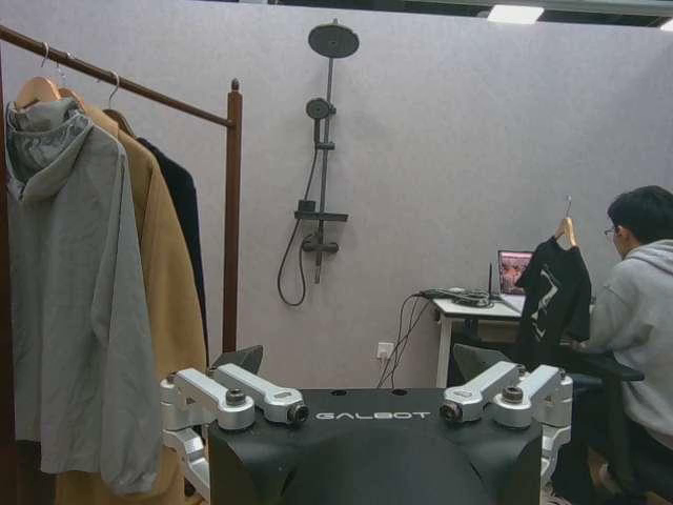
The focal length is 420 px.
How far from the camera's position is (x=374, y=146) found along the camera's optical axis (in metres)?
2.26

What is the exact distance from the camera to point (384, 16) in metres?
2.10

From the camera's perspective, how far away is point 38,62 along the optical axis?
217.5 cm

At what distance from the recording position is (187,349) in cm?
86.1

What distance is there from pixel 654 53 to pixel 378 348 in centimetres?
217.7

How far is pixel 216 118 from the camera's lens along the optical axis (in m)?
1.31

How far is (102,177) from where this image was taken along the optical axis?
2.461 feet

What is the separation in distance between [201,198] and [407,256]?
1.17 meters

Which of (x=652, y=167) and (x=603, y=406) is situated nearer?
(x=603, y=406)

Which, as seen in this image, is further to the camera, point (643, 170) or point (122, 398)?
point (643, 170)

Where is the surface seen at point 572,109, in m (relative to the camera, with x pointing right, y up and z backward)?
(1.262, 0.808, -2.230)

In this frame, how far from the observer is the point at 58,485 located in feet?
2.96

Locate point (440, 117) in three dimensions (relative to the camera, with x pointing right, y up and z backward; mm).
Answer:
(544, 767, -2240)

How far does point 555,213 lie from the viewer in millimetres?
2272

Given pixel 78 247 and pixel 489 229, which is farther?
pixel 489 229

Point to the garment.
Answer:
[554, 285]

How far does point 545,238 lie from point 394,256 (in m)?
0.82

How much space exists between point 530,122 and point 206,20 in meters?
1.83
